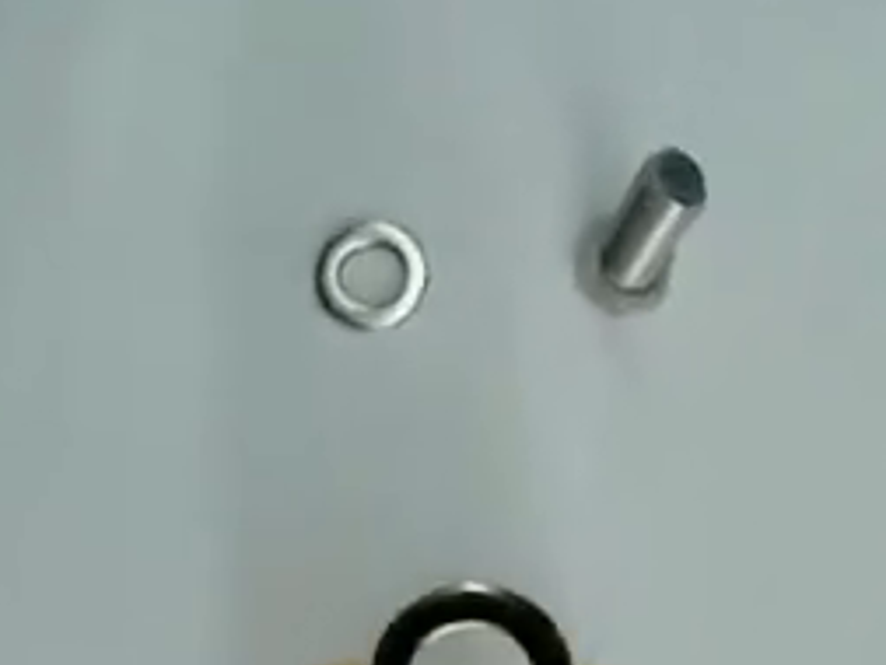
Input: Tell me the width of the small washer at (372, 316) in the real world. [centimetres] Roughly is fine. Digits only.
Output: 3
